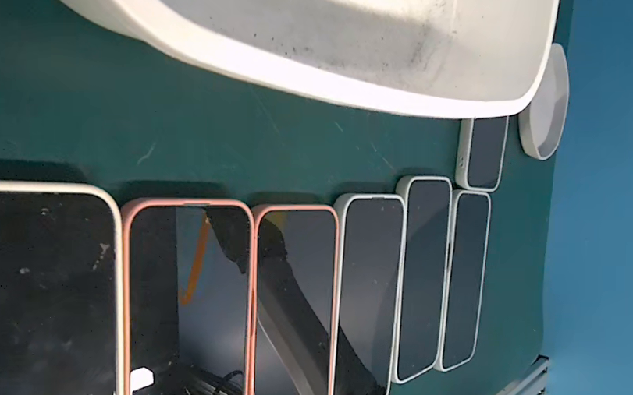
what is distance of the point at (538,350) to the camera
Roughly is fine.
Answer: Relative to the camera, the point at (538,350) sits at a depth of 0.70m.
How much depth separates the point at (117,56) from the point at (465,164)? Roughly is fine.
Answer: The depth of the point at (465,164) exceeds that of the point at (117,56) by 0.25m.
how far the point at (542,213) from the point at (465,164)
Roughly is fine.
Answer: Going straight from the point at (542,213) to the point at (465,164) covers 0.25m.
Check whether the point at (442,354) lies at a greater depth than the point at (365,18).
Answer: Yes
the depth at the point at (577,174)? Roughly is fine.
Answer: Measured from the camera, the point at (577,174) is 0.67m away.
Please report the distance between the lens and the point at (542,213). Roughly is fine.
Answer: Measured from the camera, the point at (542,213) is 0.65m away.
